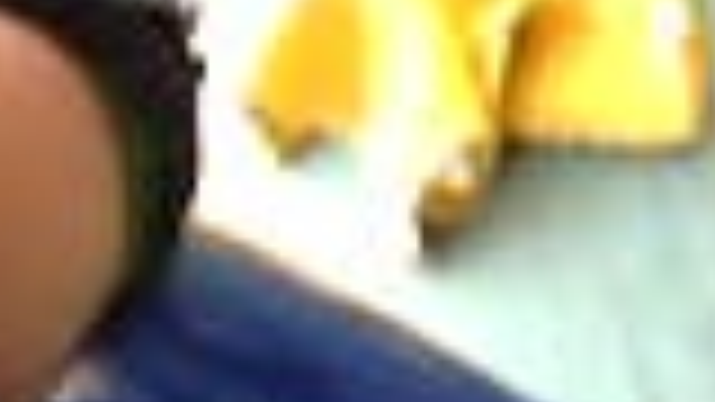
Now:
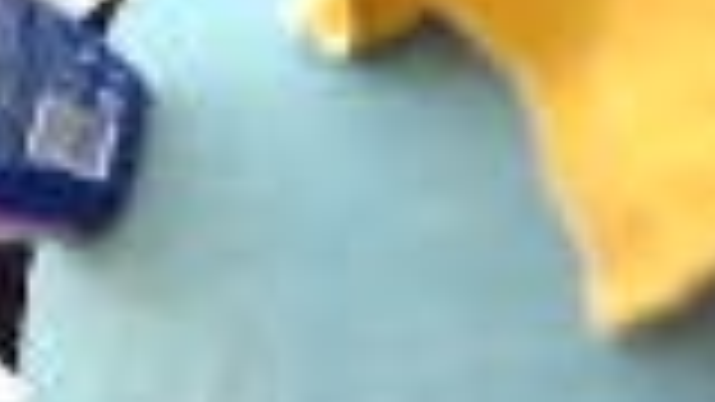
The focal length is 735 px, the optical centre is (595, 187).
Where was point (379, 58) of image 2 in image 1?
[298, 159]
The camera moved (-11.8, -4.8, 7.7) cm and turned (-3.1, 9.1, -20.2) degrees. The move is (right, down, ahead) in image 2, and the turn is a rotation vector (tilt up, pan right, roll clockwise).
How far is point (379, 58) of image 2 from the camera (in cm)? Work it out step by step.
Match in image 1: (298, 159)
Lens distortion: too large to triangulate
Depth by eye ≈ 25.9 cm
